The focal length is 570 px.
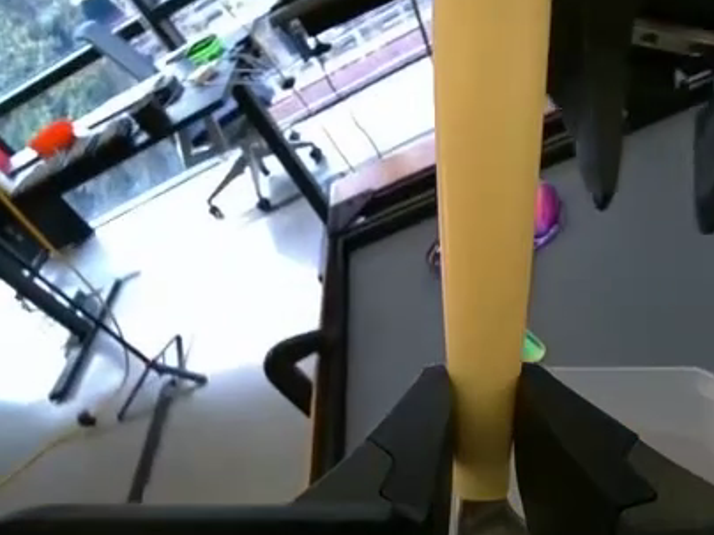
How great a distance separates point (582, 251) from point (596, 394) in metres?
0.18

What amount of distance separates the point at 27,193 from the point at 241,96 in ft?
2.53

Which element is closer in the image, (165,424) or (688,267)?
(688,267)

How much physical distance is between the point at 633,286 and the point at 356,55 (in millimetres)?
2593

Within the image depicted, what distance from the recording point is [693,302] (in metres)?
0.38

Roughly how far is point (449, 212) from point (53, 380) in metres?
3.05

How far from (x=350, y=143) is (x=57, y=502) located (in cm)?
184.9

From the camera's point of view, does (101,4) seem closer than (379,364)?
No

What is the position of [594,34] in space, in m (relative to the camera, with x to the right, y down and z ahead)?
(0.084, -0.083, 0.197)

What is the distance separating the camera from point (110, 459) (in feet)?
6.92

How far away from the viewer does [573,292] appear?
0.45 m

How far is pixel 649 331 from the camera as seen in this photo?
388mm

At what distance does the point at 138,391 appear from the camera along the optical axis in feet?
7.69

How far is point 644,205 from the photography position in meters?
0.47

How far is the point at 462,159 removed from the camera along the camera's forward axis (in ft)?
0.25

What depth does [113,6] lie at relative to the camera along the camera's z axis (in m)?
2.94

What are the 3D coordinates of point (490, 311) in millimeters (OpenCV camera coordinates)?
(20, 7, 85)

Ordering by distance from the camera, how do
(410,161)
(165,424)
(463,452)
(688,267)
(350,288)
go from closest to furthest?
1. (463,452)
2. (688,267)
3. (350,288)
4. (410,161)
5. (165,424)

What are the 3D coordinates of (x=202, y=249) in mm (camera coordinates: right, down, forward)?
(-744, -83, 2910)

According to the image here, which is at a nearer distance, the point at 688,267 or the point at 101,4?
the point at 688,267

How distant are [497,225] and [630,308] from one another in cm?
38.2

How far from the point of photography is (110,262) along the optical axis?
335.7 centimetres

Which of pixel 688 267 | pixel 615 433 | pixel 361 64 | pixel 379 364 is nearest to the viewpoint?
pixel 615 433
